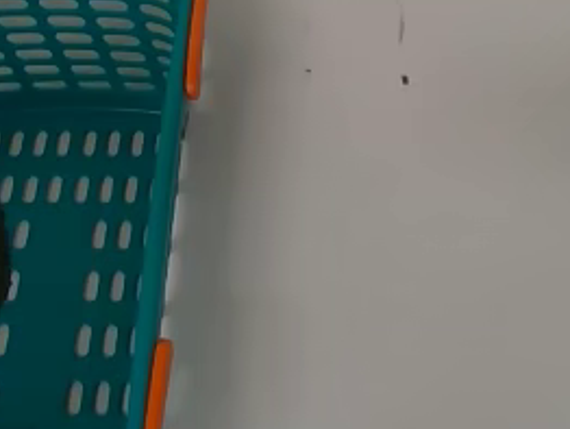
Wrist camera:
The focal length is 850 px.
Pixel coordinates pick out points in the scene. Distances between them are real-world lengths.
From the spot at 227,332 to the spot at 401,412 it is 9.7 centimetres.
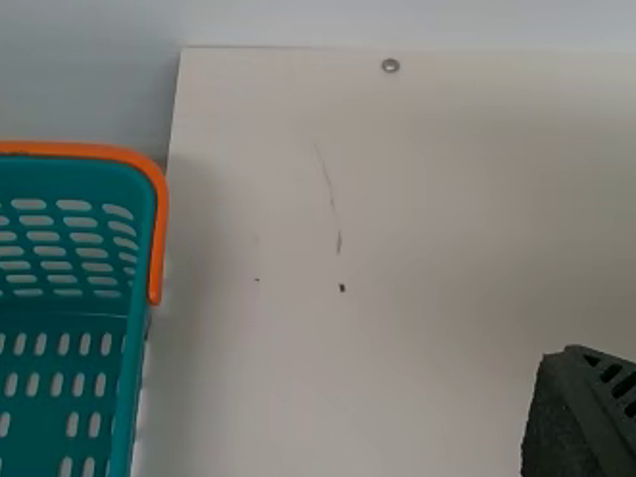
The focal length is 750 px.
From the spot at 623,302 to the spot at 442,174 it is 15.5 centimetres.
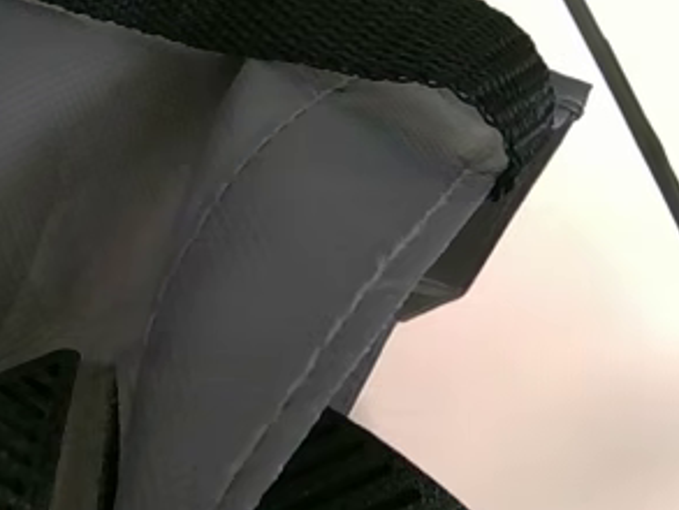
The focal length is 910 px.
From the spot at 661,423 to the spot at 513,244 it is 11.3 centimetres.
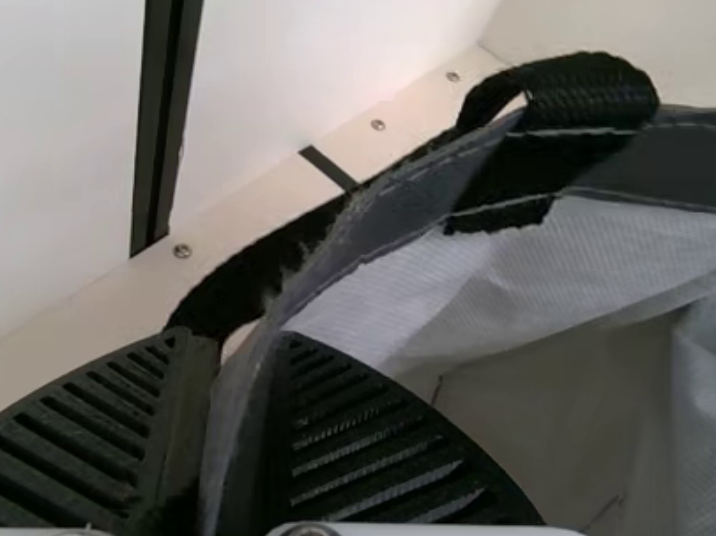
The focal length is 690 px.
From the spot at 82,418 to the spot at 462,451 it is 5.4 centimetres.
